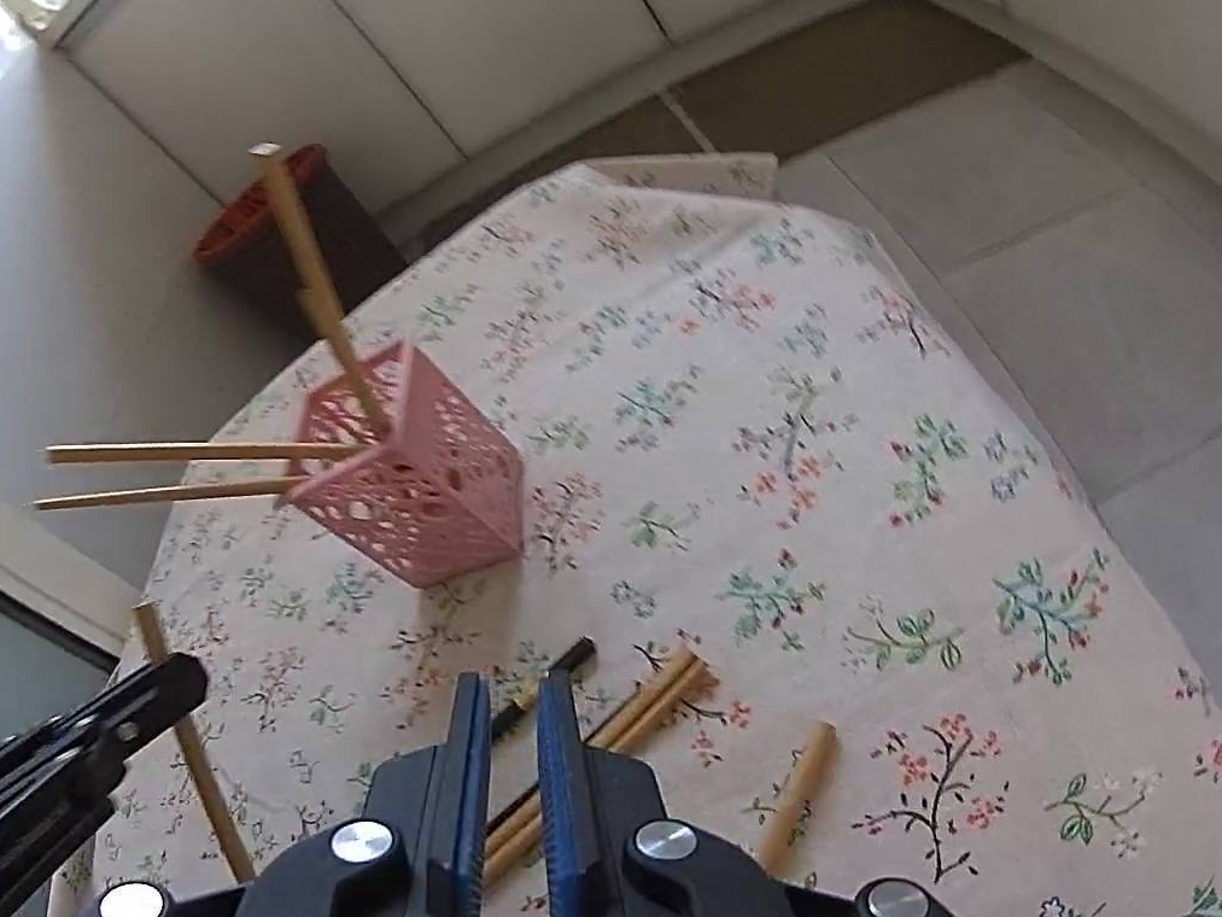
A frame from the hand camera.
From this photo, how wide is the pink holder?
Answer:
3.7 inches
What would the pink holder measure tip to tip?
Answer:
5.3 inches
